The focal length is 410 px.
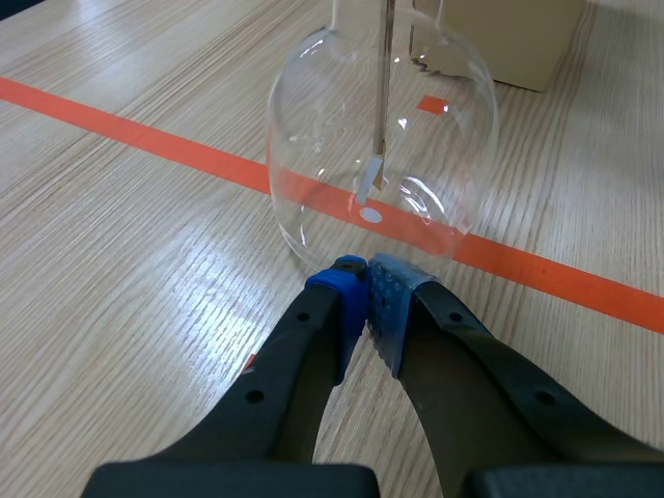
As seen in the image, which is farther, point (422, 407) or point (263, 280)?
point (263, 280)

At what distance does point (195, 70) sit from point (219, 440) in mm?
301

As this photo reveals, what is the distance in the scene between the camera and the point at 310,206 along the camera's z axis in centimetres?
21.0

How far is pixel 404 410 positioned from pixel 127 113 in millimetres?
253

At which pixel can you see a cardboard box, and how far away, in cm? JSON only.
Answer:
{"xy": [498, 42], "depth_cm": 26.7}

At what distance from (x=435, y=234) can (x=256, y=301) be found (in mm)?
91

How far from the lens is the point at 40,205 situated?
0.721 feet

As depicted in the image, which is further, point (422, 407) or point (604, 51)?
point (604, 51)

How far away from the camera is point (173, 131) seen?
25.7 centimetres

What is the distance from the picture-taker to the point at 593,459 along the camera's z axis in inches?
2.47

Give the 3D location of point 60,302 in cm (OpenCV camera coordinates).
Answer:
(-12.5, 2.1, 18.4)

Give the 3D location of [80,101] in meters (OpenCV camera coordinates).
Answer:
(-0.176, -0.108, 0.279)

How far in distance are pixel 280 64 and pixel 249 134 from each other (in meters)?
0.086

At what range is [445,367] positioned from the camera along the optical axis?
102 mm

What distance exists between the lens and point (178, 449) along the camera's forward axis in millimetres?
66

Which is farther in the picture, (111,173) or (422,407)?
(111,173)

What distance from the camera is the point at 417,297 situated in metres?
0.114

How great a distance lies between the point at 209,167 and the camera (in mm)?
235
